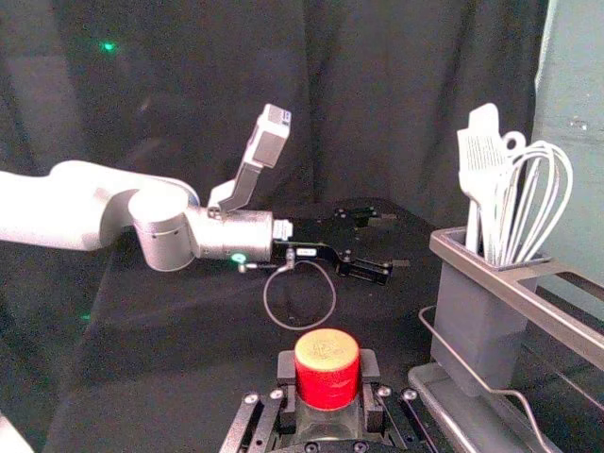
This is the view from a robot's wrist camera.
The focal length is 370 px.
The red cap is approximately 24 millimeters in width.
